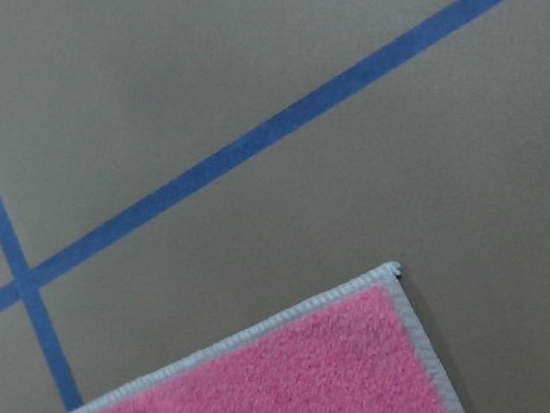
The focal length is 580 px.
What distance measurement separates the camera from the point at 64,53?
284 millimetres

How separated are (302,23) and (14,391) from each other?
21.5cm

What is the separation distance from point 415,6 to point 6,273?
224 mm

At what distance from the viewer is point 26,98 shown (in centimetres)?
29.1

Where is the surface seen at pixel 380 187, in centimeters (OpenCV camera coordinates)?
(4.2, -0.7, 22.8)

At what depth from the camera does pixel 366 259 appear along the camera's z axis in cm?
22.9

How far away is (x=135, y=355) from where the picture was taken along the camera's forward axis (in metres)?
0.262

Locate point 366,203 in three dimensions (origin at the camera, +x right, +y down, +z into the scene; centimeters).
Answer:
(3.7, -0.1, 22.9)

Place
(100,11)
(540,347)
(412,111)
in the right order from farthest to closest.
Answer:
(100,11) → (412,111) → (540,347)

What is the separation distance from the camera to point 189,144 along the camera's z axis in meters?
0.258

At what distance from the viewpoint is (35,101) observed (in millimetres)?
289

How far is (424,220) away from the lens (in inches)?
8.70

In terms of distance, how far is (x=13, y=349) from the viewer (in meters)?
0.285

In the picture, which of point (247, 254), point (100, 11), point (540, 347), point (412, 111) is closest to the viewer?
point (540, 347)

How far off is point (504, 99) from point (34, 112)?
0.216 meters

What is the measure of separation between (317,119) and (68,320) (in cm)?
14.7

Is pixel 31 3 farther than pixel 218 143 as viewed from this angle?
Yes

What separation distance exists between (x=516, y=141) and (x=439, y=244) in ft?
0.159

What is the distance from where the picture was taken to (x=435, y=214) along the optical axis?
0.220 m

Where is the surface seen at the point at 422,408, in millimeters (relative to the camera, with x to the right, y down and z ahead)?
(56, 76, 215)

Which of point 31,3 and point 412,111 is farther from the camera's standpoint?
point 31,3

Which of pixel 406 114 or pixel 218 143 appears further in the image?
pixel 218 143

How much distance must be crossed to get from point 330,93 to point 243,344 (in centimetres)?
11.0
